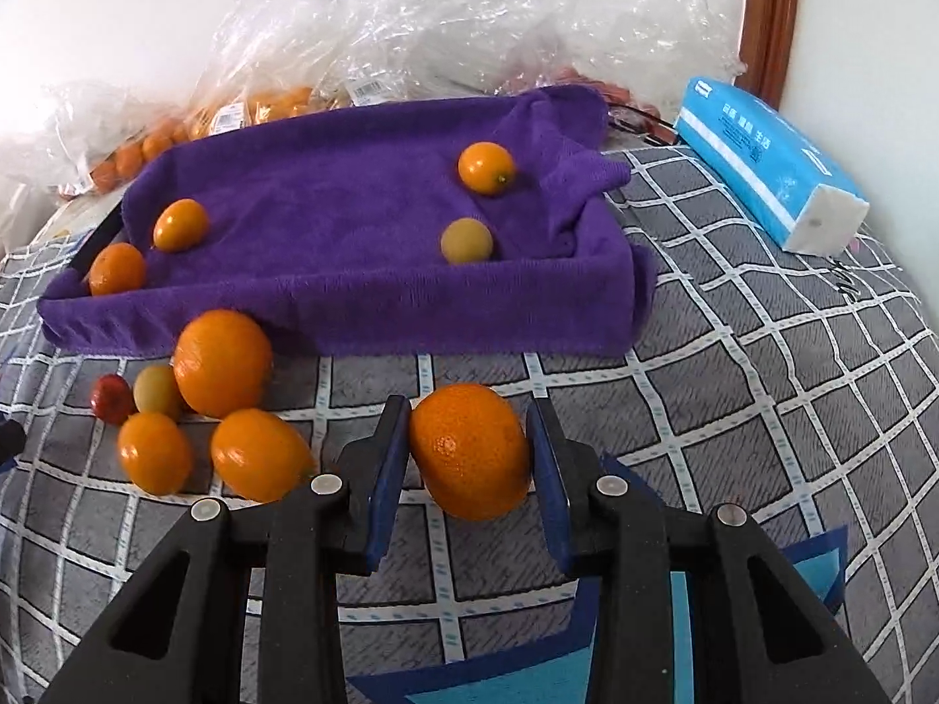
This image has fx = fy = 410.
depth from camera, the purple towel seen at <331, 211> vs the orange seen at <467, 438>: farther
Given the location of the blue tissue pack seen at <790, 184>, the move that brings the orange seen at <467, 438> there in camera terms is 19.1 cm to the right, 10.6 cm up and 7.9 cm forward.
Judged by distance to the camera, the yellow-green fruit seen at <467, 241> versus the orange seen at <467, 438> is farther.
